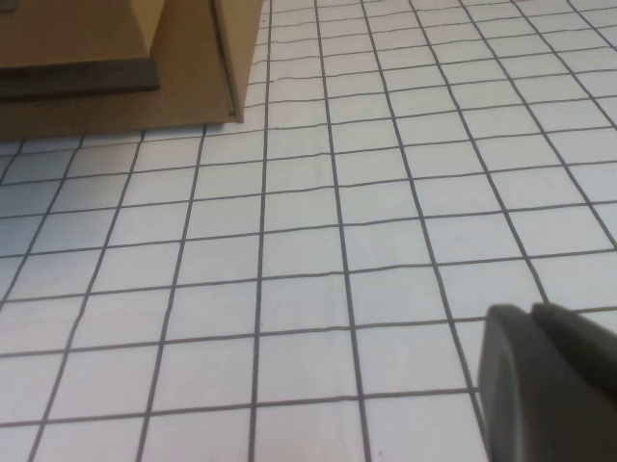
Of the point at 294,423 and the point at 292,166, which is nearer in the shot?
the point at 294,423

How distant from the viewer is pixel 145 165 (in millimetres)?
424

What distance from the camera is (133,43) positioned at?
36.9 centimetres

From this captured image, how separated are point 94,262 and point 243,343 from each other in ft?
0.377

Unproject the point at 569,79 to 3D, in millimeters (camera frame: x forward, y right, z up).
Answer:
(466, 213, 126)

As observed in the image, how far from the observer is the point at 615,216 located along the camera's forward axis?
0.339m

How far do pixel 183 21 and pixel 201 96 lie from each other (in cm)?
5.6

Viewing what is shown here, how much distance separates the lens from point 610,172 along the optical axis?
1.213 ft

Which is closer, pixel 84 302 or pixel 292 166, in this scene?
pixel 84 302

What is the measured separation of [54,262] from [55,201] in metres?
0.065

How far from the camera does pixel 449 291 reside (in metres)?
0.305

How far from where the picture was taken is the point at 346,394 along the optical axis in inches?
10.34

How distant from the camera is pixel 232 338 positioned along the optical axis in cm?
29.3

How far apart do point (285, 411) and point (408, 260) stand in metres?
0.114

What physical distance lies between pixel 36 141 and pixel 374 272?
11.91 inches

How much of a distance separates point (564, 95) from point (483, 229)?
0.177 m

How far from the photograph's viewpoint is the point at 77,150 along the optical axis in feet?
1.465

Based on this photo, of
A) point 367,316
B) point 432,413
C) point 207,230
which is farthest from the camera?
point 207,230

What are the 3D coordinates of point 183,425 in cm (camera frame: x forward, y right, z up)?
(25.8, -5.1, -8.3)

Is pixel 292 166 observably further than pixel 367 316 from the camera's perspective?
Yes

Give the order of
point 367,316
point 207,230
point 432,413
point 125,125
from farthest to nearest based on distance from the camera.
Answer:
point 125,125, point 207,230, point 367,316, point 432,413

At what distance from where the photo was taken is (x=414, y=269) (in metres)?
0.319

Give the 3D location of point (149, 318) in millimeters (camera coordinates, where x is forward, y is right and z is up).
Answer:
(308, -80, -43)
